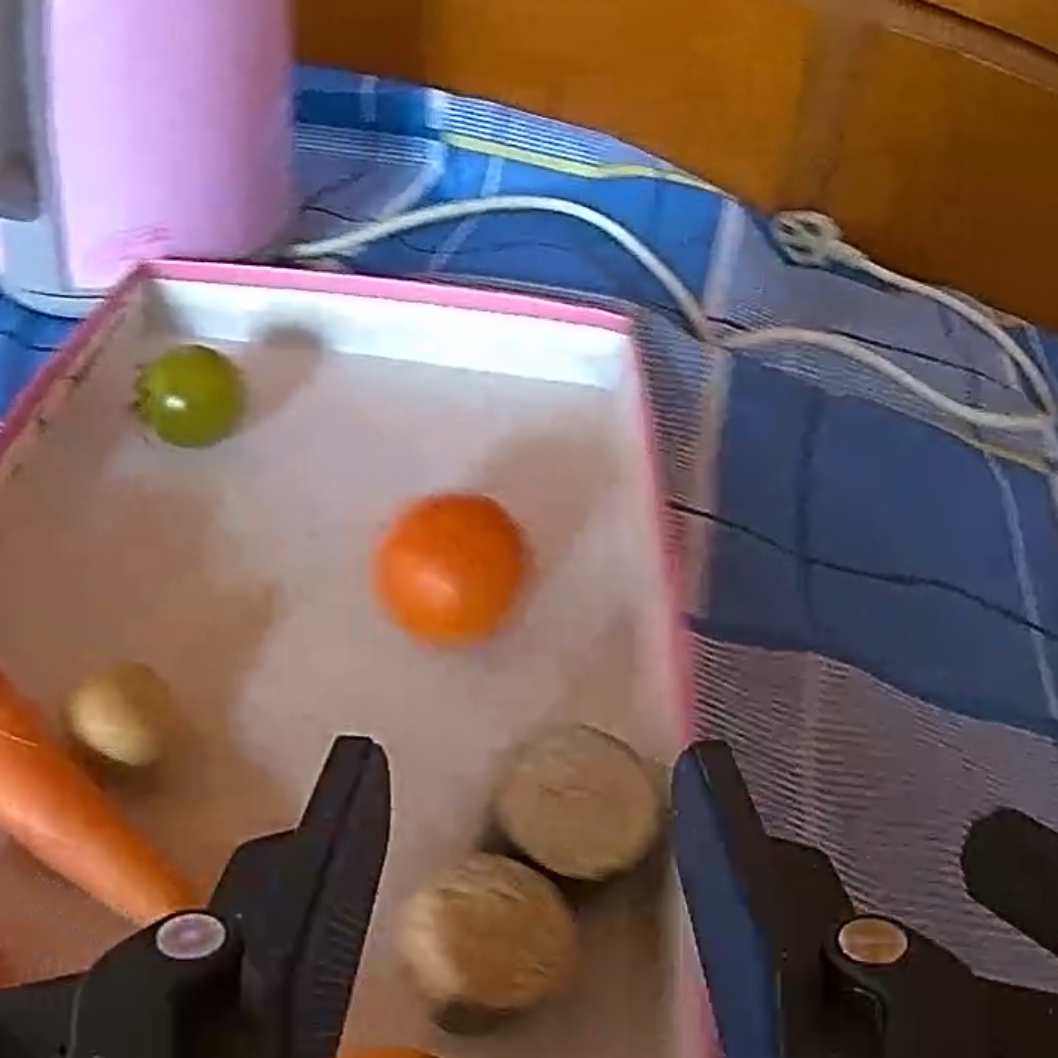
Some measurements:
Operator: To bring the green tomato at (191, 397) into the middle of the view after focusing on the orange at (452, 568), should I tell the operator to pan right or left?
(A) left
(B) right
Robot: (A)
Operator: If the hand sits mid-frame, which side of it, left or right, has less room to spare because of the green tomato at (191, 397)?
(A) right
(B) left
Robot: (B)
